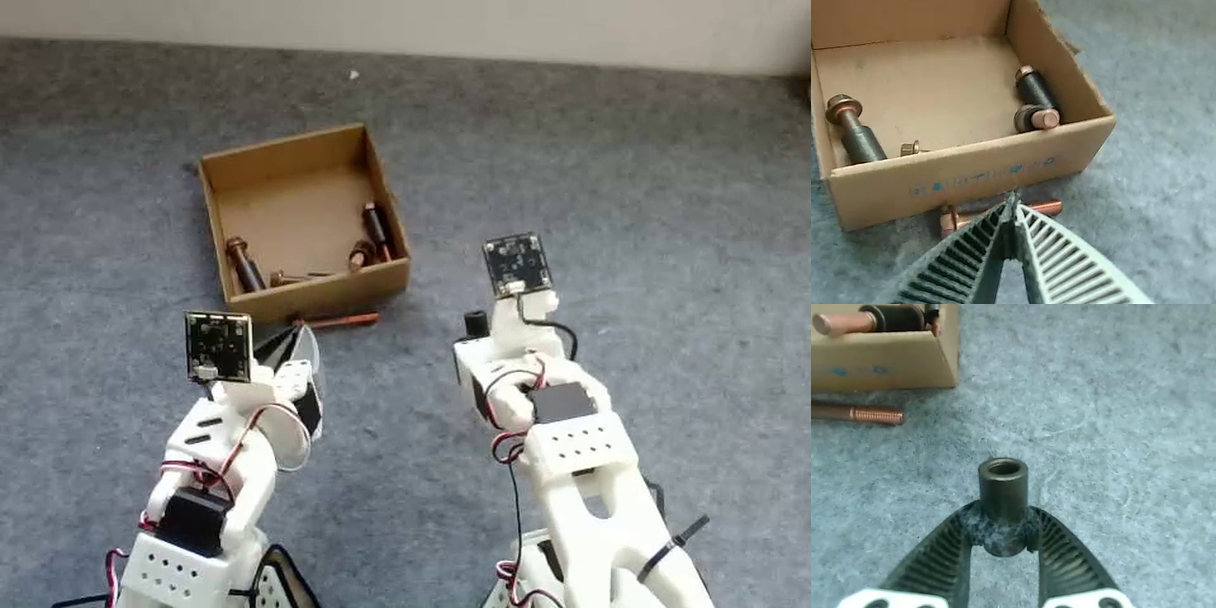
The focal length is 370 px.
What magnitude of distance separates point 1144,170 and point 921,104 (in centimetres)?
16.5

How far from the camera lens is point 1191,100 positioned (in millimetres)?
327

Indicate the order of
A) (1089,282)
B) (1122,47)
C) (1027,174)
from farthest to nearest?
(1122,47)
(1027,174)
(1089,282)

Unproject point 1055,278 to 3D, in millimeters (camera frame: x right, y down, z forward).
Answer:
(11, 32, 93)

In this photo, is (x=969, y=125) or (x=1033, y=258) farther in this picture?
(x=969, y=125)

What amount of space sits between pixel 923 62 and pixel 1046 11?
14.9 cm

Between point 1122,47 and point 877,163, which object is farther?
point 1122,47

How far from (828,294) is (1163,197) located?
20.9 centimetres

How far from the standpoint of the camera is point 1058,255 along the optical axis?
100mm

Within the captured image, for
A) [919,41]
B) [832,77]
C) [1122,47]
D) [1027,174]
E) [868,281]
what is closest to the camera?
[868,281]

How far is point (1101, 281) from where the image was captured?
0.090 m

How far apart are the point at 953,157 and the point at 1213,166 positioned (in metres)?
0.214

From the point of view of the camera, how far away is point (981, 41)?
0.310m

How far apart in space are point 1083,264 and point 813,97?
154mm

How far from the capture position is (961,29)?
0.300m

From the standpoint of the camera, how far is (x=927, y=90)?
10.40 inches

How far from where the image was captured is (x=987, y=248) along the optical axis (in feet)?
0.350

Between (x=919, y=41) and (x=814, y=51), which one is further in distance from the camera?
(x=919, y=41)

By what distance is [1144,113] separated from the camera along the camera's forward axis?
303mm

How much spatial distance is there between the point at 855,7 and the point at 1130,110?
21.7cm

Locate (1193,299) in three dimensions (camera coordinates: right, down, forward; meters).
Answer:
(0.105, 0.086, 0.211)

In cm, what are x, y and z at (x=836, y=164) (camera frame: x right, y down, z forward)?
(-10.0, 0.7, 21.3)

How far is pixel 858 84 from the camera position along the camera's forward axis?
254 mm
